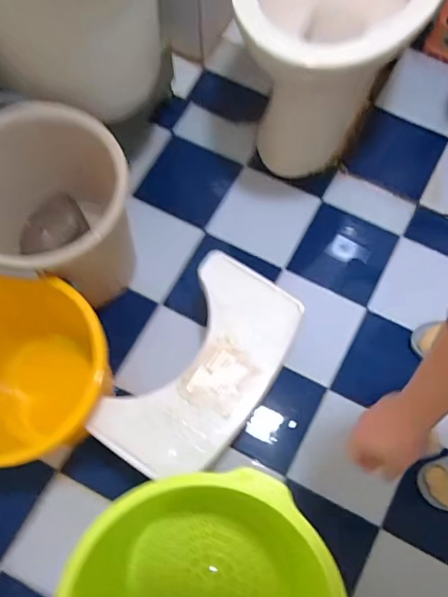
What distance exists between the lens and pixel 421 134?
116.7 cm

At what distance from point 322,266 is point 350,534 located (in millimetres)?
619

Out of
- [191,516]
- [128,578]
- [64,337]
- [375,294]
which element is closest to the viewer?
[128,578]

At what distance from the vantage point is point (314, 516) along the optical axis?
0.789 m

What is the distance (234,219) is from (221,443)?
573 millimetres

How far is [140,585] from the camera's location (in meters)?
0.681

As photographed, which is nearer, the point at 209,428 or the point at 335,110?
the point at 209,428

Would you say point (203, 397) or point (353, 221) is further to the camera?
point (353, 221)

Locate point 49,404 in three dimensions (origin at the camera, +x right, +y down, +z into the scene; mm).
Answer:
(-360, 223, 876)

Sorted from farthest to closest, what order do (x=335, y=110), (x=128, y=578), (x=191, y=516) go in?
(x=335, y=110)
(x=191, y=516)
(x=128, y=578)

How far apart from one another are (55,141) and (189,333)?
45.3cm

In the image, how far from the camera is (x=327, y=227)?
3.608 feet

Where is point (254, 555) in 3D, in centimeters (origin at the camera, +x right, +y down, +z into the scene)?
(5.7, 49.0, 76.0)

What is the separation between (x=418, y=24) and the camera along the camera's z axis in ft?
2.502

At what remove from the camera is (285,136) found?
1284 mm

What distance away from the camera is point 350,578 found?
2.418 ft

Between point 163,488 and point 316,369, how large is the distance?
45.8 cm

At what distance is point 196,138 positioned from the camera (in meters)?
1.173

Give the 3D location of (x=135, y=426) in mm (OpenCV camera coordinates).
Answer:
(-146, 214, 693)

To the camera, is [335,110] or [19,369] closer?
[19,369]

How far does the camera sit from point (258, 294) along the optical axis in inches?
31.46

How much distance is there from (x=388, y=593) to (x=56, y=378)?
0.773 m

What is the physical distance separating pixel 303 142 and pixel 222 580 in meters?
1.143
